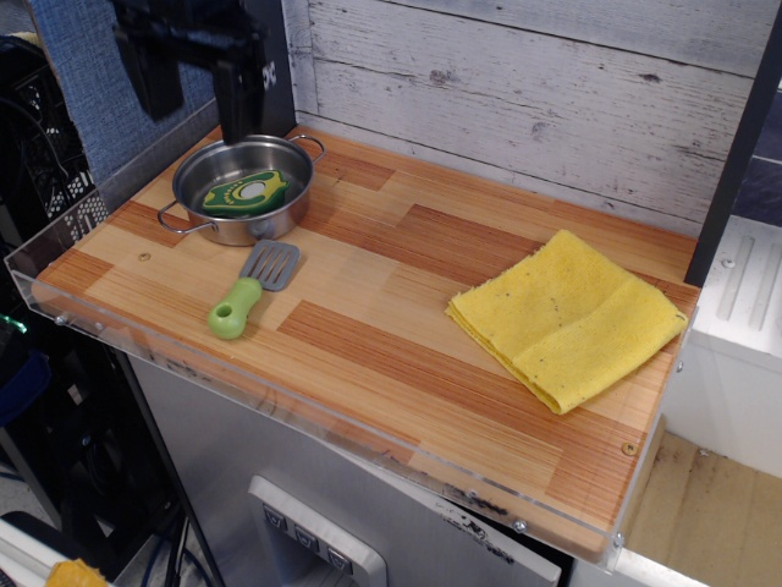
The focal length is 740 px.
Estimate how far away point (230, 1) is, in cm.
39.3
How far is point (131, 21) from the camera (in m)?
0.402
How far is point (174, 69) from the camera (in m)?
0.430
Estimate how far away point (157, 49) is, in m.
0.404
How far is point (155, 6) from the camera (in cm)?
37.7
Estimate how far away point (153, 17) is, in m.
0.382
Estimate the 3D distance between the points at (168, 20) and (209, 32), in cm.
2.5
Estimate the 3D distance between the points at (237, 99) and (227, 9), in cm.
4.8
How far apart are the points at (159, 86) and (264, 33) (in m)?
0.090
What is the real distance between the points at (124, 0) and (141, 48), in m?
0.025
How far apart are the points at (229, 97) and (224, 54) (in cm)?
2.4
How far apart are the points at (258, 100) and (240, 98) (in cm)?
2.5
